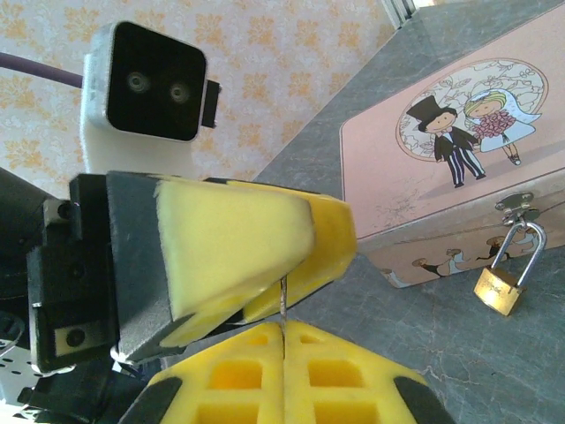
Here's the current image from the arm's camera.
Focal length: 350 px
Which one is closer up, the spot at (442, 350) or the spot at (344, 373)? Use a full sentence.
Depth-wise, of the spot at (442, 350) and the spot at (344, 373), the nearer is the spot at (344, 373).
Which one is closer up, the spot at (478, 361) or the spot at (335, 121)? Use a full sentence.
Depth-wise, of the spot at (478, 361) and the spot at (335, 121), the nearer is the spot at (478, 361).
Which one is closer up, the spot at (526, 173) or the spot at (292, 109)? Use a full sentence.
Depth-wise, of the spot at (526, 173) and the spot at (292, 109), the nearer is the spot at (526, 173).
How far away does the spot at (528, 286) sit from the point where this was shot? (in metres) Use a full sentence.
The distance from the camera to the spot at (528, 286) is 0.260 meters.
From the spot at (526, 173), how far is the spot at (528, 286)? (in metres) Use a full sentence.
Measured in 3D, the distance from the spot at (526, 173) to the spot at (528, 286) is 0.095 meters.
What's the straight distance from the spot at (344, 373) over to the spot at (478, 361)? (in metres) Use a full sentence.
Going straight from the spot at (344, 373) to the spot at (478, 361) covers 0.234 meters.
